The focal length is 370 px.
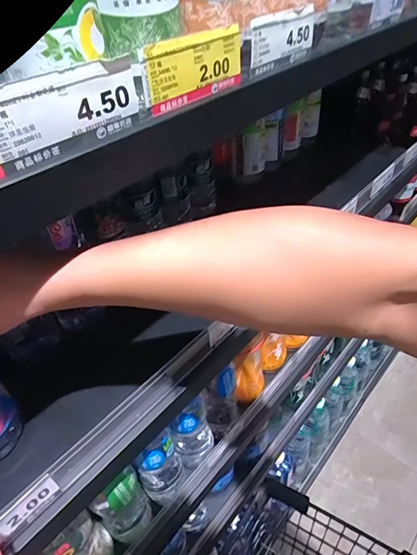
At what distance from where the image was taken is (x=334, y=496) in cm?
120.2

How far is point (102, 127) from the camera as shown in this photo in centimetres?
21.9

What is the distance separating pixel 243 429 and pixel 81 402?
0.34m

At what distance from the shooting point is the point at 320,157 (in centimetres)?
112.7

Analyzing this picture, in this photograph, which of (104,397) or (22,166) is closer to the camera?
(22,166)

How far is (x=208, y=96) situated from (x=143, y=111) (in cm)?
6.1

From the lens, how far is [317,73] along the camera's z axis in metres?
0.73

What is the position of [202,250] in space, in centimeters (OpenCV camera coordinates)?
(-0.4, -1.7, 23.6)

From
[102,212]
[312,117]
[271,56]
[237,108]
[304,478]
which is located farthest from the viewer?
[304,478]

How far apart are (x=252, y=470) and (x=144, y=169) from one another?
72.2 centimetres

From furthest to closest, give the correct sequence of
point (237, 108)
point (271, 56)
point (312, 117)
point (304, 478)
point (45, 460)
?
point (304, 478), point (312, 117), point (237, 108), point (45, 460), point (271, 56)

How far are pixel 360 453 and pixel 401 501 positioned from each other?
0.19 metres

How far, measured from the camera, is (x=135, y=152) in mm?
516

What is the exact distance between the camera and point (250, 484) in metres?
0.85

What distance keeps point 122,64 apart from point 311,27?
0.21 metres

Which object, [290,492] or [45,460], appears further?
[290,492]

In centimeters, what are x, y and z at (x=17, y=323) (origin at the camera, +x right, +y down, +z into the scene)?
(-12.5, 3.0, 24.3)

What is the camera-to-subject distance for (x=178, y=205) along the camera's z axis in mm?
595

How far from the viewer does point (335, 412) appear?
4.062 ft

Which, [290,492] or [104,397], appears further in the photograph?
[290,492]

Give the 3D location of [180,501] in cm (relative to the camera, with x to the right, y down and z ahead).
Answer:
(-4.3, 33.9, 56.0)

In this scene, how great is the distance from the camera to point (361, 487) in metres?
1.32

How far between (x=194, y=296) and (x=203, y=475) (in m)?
0.47
